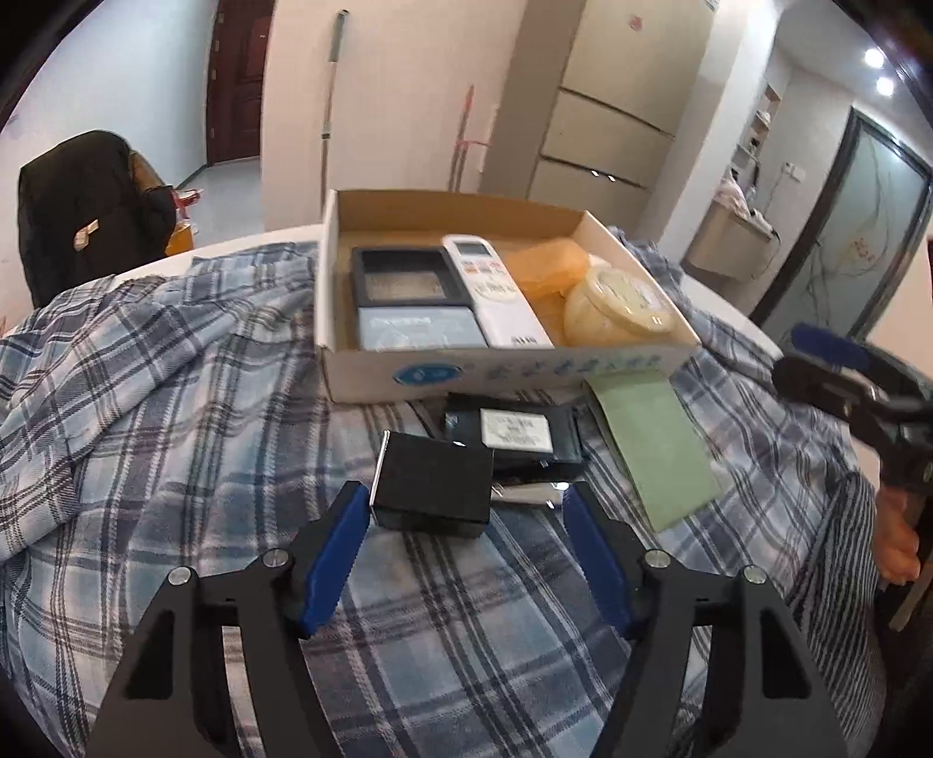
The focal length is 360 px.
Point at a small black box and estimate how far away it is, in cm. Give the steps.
Position in the image: (434, 487)
Endpoints: (374, 478), (490, 495)
Size in the image = √((490 - 374)² + (495 - 478)²) = 117 px
True size ≈ 4.0 cm
Depth = focal length × true size / size in the image = 360 × 4.0 / 117 = 12.3 cm
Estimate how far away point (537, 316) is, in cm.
24.1
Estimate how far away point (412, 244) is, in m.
0.271
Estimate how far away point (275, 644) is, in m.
0.044
